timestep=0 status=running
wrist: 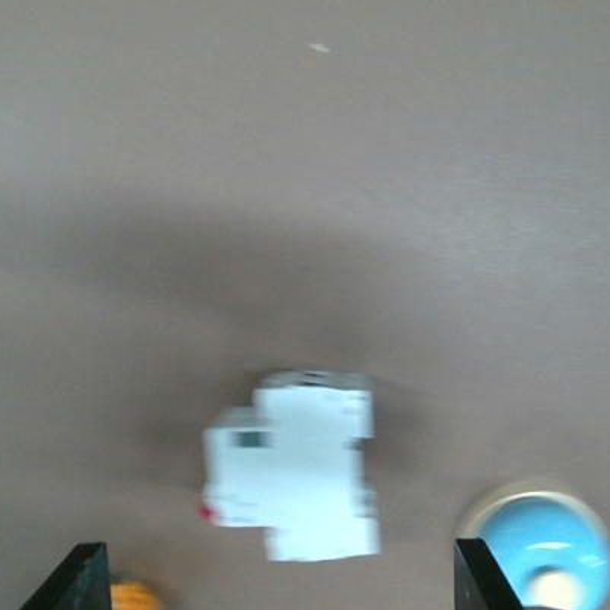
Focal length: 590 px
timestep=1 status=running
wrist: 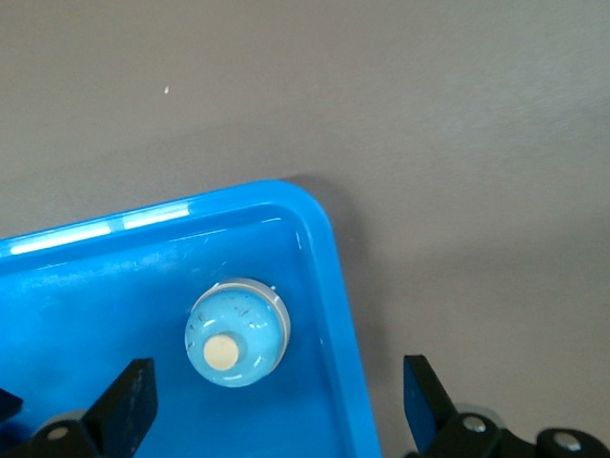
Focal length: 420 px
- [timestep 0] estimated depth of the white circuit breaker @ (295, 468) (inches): 9.7
